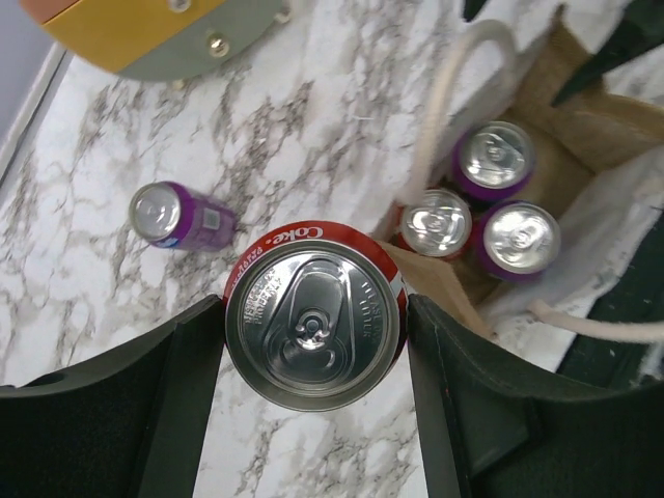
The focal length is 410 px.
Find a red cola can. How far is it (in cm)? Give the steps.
Location: (314, 295)
Endpoints: (314, 221), (314, 410)
Apparent size = 410 - 221 = 189 px
Actual size ≈ 6.0 cm
Distance = focal length × actual size / apparent size = 410 × 6.0 / 189 = 13.0 cm
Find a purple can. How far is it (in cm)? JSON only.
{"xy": [171, 215], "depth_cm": 37.2}
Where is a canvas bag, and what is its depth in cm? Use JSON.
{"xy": [600, 132], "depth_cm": 32.3}
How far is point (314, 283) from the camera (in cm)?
12.7
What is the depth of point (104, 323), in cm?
51.2
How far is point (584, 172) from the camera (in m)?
0.402
